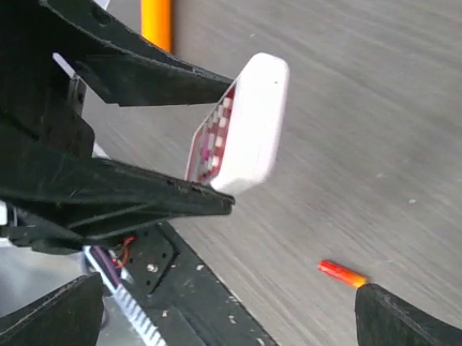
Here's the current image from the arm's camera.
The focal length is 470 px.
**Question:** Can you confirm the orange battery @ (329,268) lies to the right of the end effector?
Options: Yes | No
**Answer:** Yes

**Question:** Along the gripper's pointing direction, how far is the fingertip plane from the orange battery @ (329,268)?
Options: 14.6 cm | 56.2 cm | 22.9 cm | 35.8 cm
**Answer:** 14.6 cm

